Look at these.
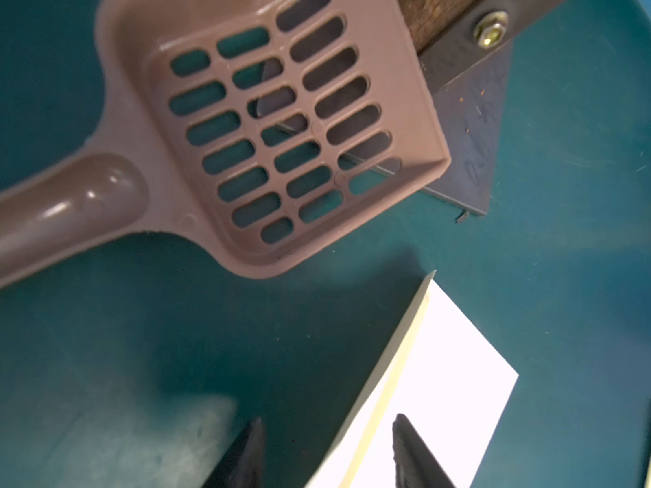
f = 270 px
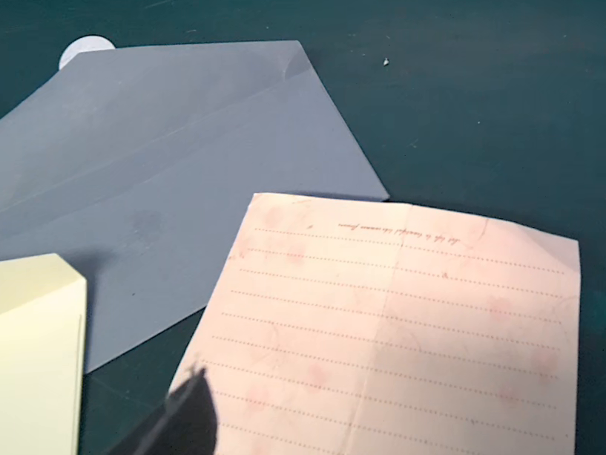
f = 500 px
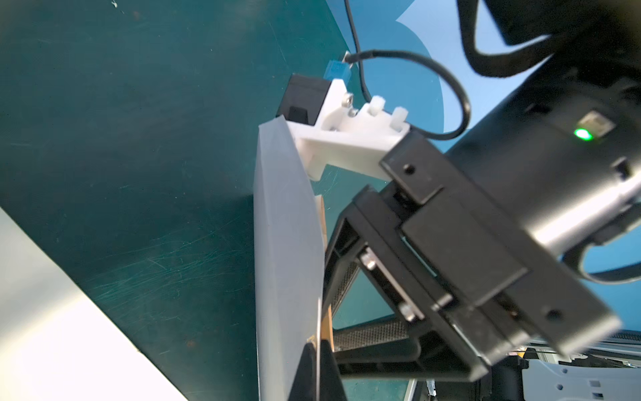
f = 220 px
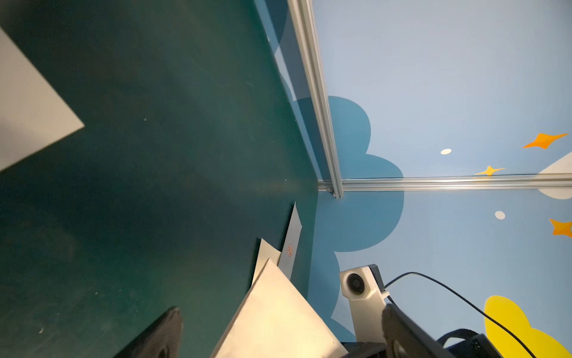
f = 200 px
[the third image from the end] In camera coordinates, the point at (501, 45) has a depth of 0.277 m.
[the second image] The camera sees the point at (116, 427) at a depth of 0.224 m.
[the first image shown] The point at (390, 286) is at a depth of 0.146 m.
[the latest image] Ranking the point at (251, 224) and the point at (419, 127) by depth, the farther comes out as the point at (419, 127).
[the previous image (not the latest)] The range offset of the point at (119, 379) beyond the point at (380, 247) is 0.048 m.
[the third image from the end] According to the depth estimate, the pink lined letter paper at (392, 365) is 0.197 m from the camera.
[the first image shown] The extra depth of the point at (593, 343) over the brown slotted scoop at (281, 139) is 0.113 m.
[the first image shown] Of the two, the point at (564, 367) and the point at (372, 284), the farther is the point at (564, 367).
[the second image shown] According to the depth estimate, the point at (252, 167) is 0.280 m from the camera.
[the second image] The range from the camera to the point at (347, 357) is 0.205 m.
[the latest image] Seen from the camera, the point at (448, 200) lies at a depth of 0.676 m.
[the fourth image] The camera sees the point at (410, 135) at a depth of 0.558 m.
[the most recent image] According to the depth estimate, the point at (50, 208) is 0.116 m from the camera.
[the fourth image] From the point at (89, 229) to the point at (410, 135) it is 0.669 m.
